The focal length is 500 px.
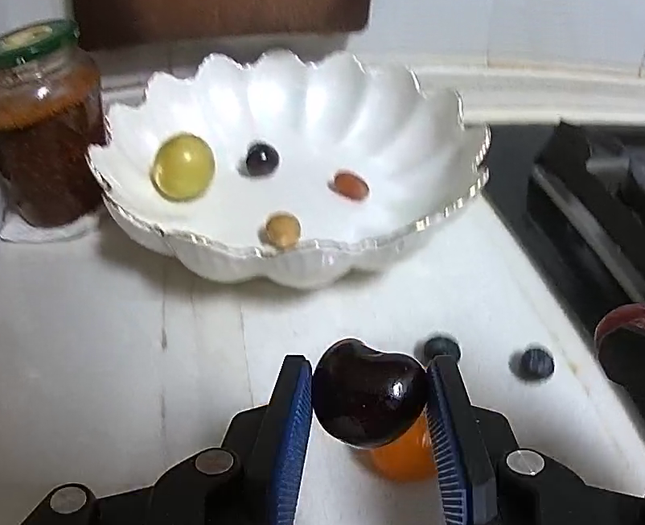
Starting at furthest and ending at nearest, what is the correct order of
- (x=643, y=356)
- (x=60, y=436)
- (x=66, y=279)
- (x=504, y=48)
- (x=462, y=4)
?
(x=504, y=48) > (x=462, y=4) > (x=66, y=279) > (x=60, y=436) > (x=643, y=356)

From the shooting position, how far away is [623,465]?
22.1 centimetres

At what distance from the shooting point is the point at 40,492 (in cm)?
20.9

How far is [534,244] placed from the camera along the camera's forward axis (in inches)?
13.84

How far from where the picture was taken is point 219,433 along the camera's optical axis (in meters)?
0.24

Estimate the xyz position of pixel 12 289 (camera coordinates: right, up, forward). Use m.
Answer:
(-0.227, -0.022, 0.310)

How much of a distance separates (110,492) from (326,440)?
116 mm

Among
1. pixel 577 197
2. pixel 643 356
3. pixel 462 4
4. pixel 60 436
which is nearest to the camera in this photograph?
pixel 643 356

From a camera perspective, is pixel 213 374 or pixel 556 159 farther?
pixel 556 159

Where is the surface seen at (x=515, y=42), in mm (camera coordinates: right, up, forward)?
(215, 250, 491)

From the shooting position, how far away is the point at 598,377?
0.872 ft

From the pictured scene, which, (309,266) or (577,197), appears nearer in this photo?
(309,266)

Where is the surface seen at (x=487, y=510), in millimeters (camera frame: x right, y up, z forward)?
(26, -41, 71)

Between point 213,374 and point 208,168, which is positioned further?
point 208,168

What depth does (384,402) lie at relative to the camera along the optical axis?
11.3cm

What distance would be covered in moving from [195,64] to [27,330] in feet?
0.97

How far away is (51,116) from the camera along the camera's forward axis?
0.966 ft

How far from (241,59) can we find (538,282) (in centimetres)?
33.8

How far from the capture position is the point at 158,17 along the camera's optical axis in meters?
0.38

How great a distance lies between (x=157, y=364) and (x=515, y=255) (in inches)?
10.12

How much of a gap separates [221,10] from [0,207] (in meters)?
0.25

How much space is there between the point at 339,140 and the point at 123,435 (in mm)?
309

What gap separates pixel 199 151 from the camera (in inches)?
13.84
